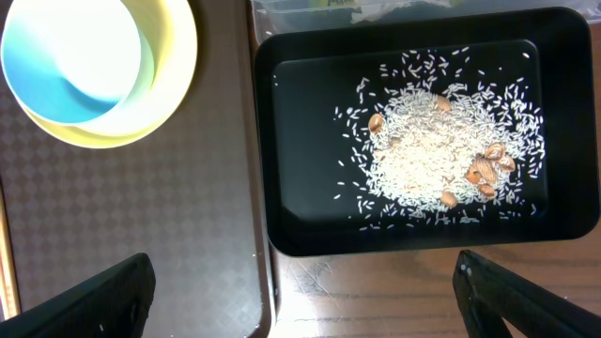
Operator: How far is pixel (531,60) from me, looking through this camera? Answer in a sentence.
Robot: Pixel (531,60) lies at roughly 278 mm from the camera.
Operator: is pixel (508,264) closer than 100 mm to the camera
True or false?
Robot: False.
Operator: How far is pixel (416,266) from me, looking through this camera? Answer in a sentence.
Robot: The camera is separated from pixel (416,266) by 291 mm.
